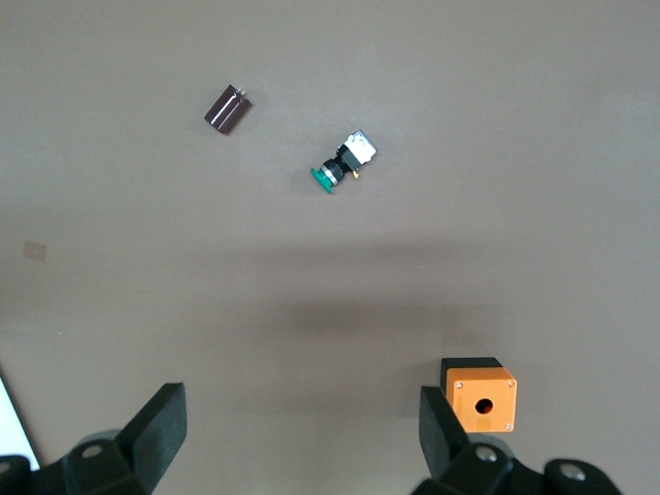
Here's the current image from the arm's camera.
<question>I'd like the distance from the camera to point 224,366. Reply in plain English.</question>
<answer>In camera coordinates, point 224,366 has a depth of 551 mm.</answer>
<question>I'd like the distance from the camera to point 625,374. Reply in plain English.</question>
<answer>In camera coordinates, point 625,374 has a depth of 545 mm.</answer>
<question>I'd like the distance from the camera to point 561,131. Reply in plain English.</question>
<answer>In camera coordinates, point 561,131 has a depth of 488 mm.</answer>
